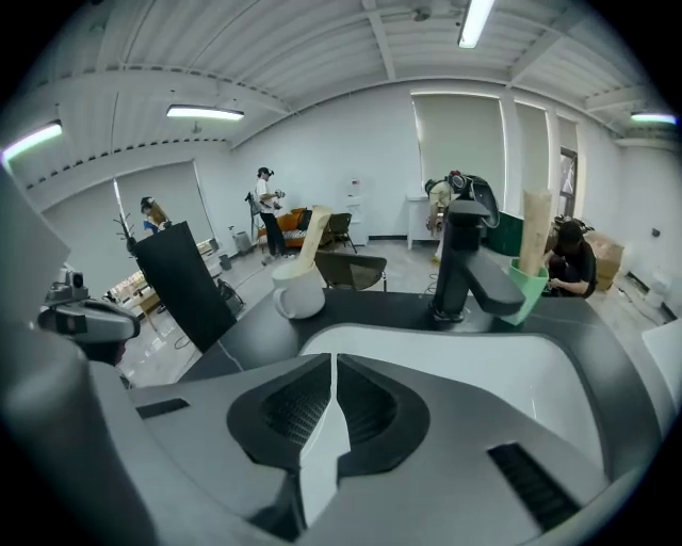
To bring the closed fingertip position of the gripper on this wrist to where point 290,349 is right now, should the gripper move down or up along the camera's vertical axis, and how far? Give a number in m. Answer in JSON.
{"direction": "down", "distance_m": 0.069}

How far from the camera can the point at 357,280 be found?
1000mm

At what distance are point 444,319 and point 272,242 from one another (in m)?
3.072

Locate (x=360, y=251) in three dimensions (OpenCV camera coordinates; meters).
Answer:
(0.378, -0.383, 2.643)

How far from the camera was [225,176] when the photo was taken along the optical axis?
303.7 cm

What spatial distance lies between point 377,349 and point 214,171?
15.020 ft

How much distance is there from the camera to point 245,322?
1.023 ft

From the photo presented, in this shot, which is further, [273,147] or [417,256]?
[273,147]

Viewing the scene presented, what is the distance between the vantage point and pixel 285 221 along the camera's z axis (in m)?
3.197

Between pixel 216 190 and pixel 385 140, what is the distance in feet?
12.001

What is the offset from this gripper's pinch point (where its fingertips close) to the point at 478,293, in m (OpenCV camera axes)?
(0.134, -0.035, 0.011)

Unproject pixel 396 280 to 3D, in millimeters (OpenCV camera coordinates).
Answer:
(646, 75, 1703)

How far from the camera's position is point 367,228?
2.940m

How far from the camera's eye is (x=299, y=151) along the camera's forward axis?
2645mm

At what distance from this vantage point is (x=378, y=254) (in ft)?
7.861

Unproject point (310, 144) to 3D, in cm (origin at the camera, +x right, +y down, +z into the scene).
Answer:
(-51.0, -242.7, 251.7)

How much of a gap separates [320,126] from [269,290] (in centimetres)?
294.9

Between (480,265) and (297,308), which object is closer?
(480,265)

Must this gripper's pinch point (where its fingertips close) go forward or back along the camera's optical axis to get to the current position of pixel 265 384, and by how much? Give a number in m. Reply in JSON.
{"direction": "back", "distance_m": 0.036}

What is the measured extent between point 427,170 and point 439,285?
2.892 meters

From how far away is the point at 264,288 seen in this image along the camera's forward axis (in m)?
2.032

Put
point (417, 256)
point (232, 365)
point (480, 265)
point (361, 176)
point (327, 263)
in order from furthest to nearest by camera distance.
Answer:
point (361, 176) > point (417, 256) > point (327, 263) > point (232, 365) > point (480, 265)

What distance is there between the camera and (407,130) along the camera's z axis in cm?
193.3

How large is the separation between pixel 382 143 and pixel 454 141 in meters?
1.186

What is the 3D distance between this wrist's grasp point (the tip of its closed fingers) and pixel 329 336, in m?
0.162

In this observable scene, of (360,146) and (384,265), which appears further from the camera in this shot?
(360,146)

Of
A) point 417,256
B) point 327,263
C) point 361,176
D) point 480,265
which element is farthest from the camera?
point 361,176
